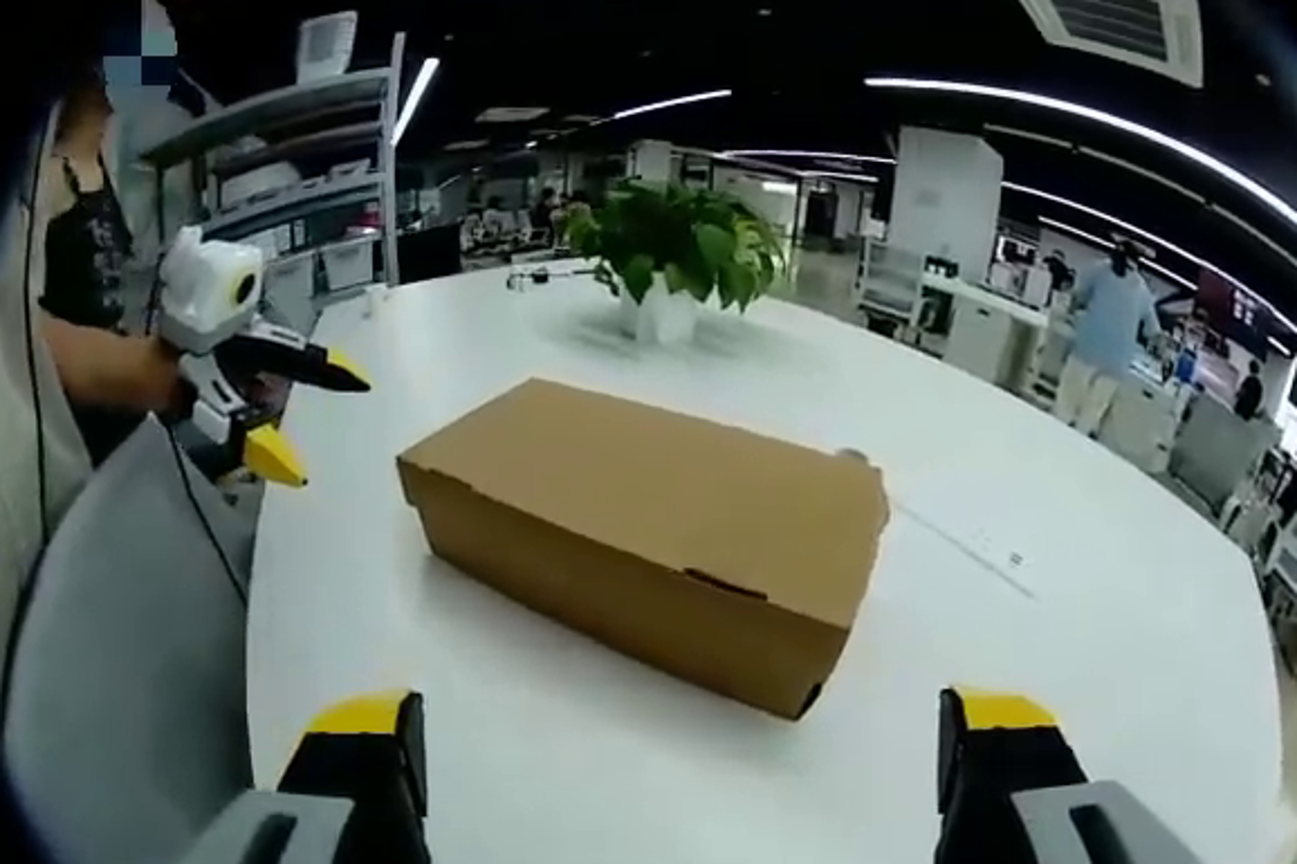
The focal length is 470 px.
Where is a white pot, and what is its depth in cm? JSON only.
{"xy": [665, 319], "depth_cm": 77.3}
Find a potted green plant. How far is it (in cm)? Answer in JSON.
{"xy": [674, 245], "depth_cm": 65.7}
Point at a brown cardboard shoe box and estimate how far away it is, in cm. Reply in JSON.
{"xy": [710, 548], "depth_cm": 22.6}
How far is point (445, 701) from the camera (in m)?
0.23
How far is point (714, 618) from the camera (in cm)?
21.9
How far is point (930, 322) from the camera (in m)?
2.90
